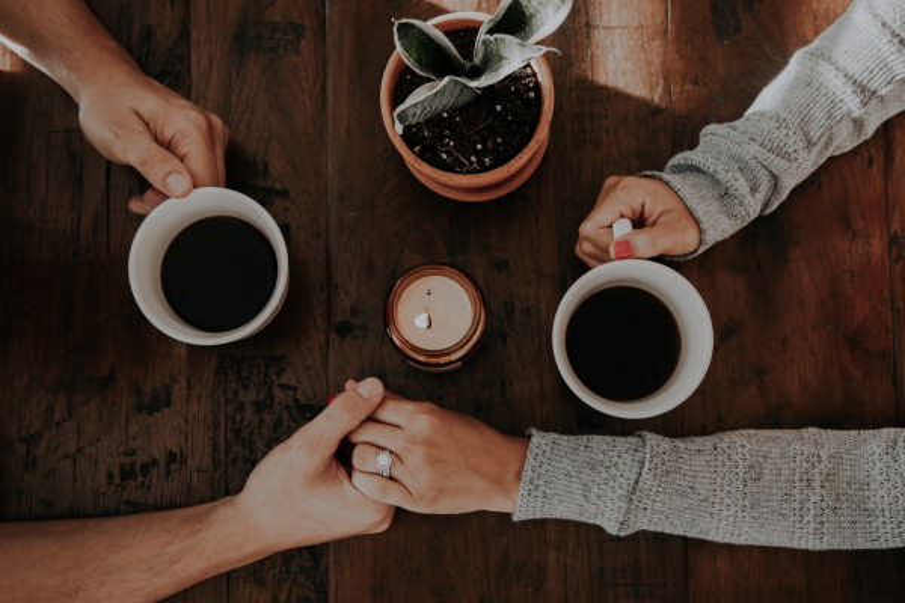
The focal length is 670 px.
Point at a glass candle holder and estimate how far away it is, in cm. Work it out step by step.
Pixel: (435, 317)
Endpoints: (429, 264), (442, 371)
Size in the image = √((442 - 429)² + (371 - 264)²) = 108 px
True size ≈ 6.9 cm
Distance from the camera = focal length × true size / size in the image = 670 × 6.9 / 108 = 42.8 cm
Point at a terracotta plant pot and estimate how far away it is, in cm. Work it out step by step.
Pixel: (483, 180)
Endpoints: (397, 52), (512, 190)
Size in the image = √((512 - 397)² + (190 - 52)²) = 180 px
True size ≈ 10.9 cm
Distance from the camera = focal length × true size / size in the image = 670 × 10.9 / 180 = 40.6 cm
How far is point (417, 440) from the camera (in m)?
0.429
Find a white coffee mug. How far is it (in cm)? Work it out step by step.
Pixel: (684, 318)
Endpoints: (599, 266), (687, 398)
Size in the image = √((687 - 599)² + (398 - 266)²) = 159 px
True size ≈ 9.4 cm
Distance from the camera = focal length × true size / size in the image = 670 × 9.4 / 159 = 39.6 cm
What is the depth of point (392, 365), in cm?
47.3
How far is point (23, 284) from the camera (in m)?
0.490
